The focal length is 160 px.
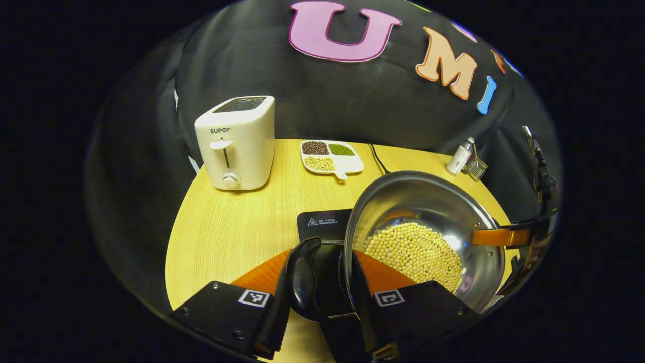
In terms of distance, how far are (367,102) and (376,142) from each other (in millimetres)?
184

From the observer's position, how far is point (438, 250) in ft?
0.579

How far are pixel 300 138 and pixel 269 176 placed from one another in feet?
0.739

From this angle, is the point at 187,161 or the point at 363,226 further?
the point at 187,161

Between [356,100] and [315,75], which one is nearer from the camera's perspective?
[315,75]

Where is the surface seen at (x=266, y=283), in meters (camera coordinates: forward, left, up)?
(0.079, 0.036, -0.071)

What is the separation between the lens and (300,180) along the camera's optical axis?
333 millimetres

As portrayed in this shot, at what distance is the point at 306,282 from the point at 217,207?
234 millimetres

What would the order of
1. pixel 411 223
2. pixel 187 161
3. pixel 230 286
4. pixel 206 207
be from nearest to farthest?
pixel 230 286 < pixel 411 223 < pixel 206 207 < pixel 187 161

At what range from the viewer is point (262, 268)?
0.322ft

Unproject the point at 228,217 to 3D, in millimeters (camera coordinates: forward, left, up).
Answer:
(233, 159, -63)

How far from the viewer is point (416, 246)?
181mm

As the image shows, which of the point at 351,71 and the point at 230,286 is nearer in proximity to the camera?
the point at 230,286

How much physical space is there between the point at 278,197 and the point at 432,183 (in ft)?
0.845

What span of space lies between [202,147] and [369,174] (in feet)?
1.196

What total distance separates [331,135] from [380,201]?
0.376m

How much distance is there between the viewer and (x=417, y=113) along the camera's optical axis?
0.439 m

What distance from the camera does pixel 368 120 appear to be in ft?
1.507

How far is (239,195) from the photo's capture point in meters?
0.272

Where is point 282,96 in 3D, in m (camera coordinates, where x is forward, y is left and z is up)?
(0.368, 0.110, 0.270)

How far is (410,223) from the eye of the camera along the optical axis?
21.0 centimetres

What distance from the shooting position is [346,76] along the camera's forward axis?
0.334 metres

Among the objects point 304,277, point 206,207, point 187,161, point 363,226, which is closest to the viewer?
point 304,277
